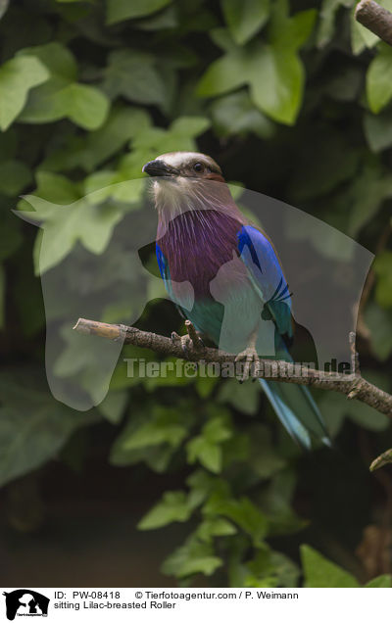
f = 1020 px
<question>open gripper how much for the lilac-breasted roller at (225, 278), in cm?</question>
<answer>Maybe 8.7 cm.</answer>
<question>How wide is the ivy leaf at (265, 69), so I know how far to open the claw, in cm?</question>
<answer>About 11.1 cm across.</answer>
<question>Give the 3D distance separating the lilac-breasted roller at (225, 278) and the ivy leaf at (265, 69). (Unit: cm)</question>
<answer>Roughly 28.8 cm in a straight line.</answer>
